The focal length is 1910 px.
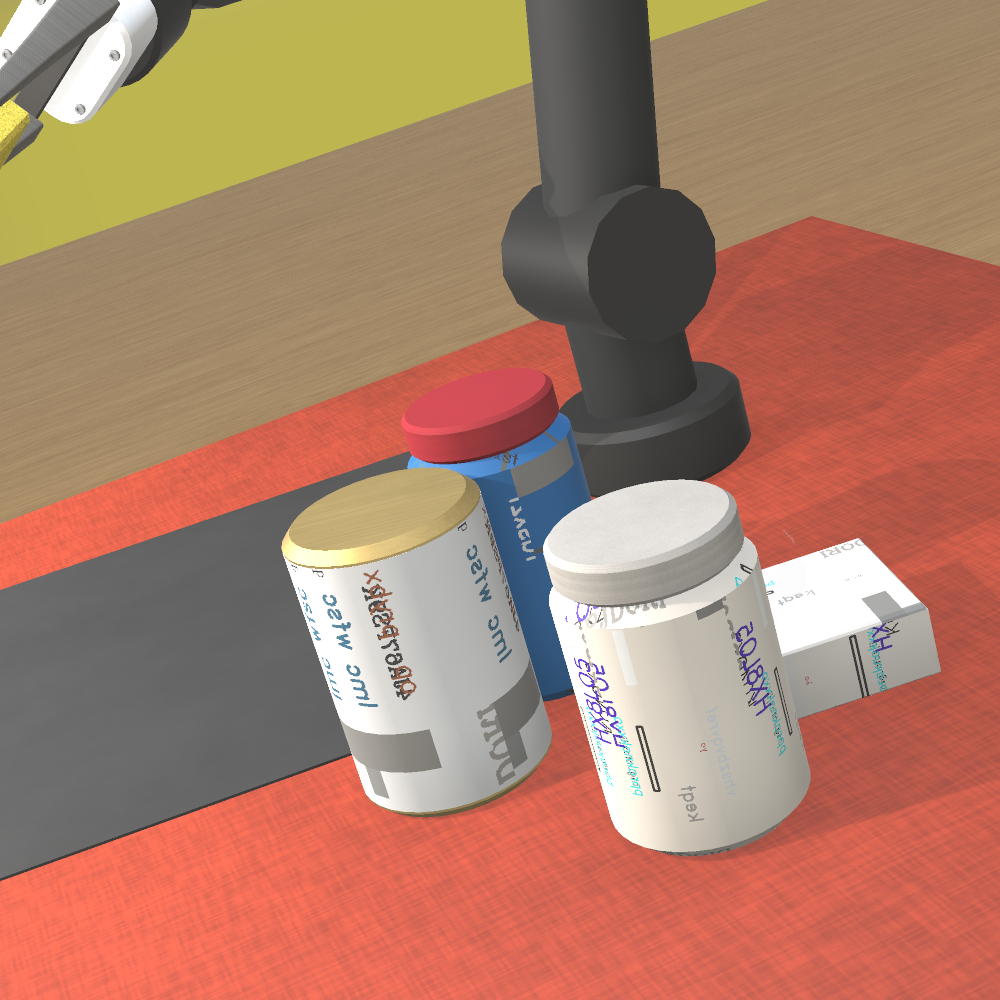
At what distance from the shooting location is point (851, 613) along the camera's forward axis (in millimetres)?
692

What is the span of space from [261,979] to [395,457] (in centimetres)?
46.4

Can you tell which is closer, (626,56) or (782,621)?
(782,621)

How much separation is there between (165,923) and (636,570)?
0.226 metres

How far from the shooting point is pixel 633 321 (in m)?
0.876

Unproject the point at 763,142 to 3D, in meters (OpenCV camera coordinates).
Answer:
(0.567, -0.769, 4.113)

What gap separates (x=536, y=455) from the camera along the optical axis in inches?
27.99

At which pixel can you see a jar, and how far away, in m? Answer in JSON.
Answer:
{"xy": [676, 667], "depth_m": 0.593}

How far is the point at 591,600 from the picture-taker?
594mm

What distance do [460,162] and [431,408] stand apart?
13.527ft

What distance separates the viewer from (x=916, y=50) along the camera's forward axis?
4541mm

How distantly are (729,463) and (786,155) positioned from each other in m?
3.157

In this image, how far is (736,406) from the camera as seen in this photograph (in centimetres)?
91.5

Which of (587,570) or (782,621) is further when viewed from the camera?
(782,621)

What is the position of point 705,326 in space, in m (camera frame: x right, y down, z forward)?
(0.121, -0.102, 1.123)

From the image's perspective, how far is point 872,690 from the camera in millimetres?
689

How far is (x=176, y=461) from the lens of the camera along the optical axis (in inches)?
45.62

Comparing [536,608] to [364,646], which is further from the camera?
[536,608]
